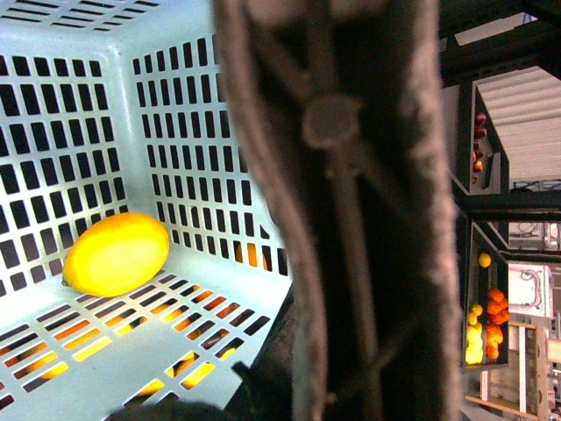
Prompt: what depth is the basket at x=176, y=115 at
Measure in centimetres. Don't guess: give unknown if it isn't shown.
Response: about 28.7 centimetres

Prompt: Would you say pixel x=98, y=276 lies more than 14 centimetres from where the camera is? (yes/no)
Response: yes

